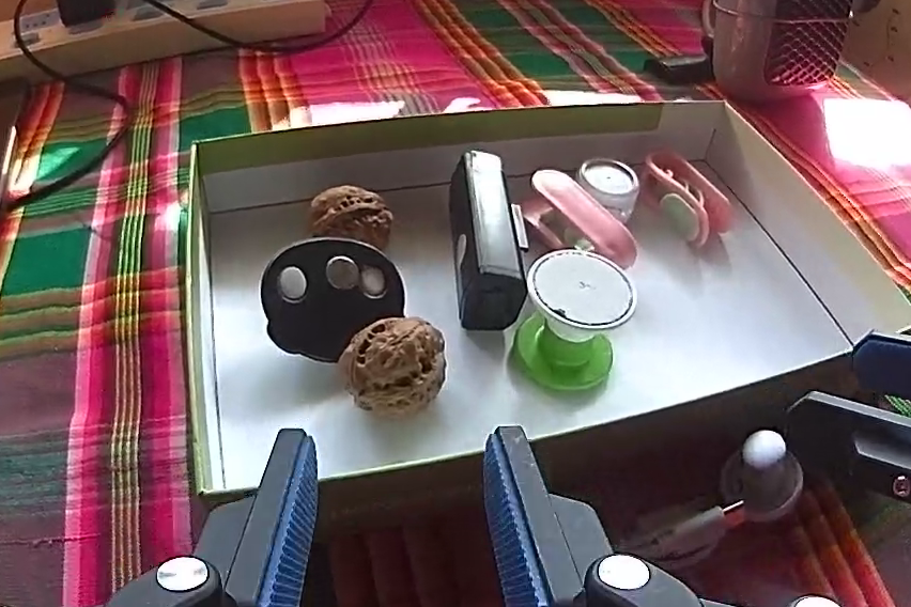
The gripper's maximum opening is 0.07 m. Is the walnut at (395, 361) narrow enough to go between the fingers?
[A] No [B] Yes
B
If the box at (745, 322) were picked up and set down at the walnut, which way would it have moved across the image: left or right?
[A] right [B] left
B
